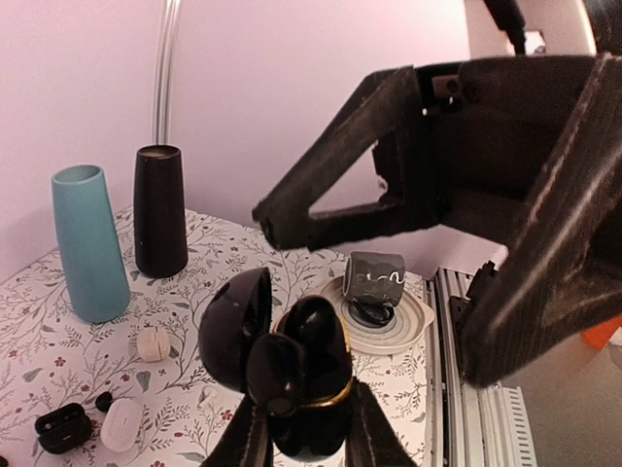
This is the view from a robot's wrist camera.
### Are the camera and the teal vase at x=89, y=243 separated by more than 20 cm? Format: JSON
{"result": true}

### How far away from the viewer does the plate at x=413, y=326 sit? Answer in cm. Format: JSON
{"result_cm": 51.9}

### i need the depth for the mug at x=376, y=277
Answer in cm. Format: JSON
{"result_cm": 50.6}

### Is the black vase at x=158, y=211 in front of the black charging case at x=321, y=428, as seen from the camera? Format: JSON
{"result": false}

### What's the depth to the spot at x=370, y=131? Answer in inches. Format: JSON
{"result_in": 4.3}

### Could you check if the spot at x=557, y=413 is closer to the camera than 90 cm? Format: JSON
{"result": true}

